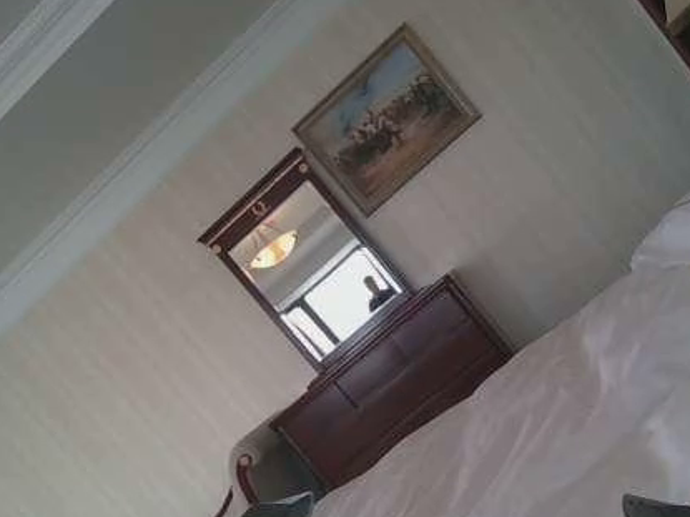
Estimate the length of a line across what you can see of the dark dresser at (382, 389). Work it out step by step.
True size ~ 113.9 cm
Opposite edges: (300, 455), (479, 312)
Apparent size = sqrt((479 - 300)**2 + (455 - 312)**2) = 229 px
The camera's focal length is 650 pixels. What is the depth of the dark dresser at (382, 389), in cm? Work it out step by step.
Depth = focal length * true size / apparent size = 650 * 113.9 / 229 = 323.3 cm
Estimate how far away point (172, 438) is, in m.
3.79
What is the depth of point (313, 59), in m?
3.38
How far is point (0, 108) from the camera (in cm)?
253.0
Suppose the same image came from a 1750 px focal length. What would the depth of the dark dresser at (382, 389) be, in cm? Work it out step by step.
Depth = focal length * true size / apparent size = 1750 * 113.9 / 229 = 870.4 cm
